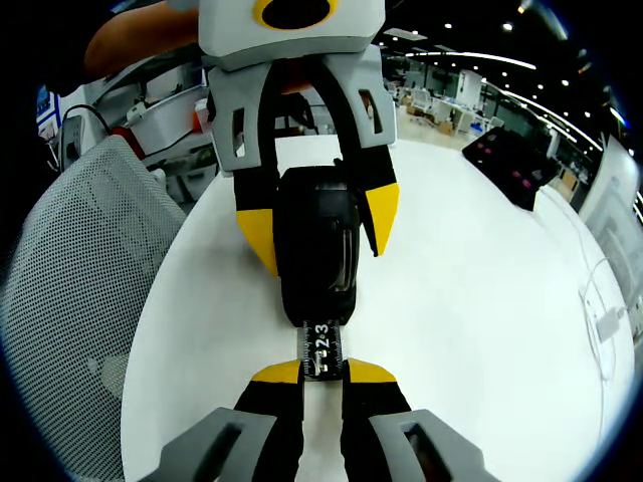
To grasp the tape measure at pixel column 323, row 341, the gripper must open about 2.3 cm.
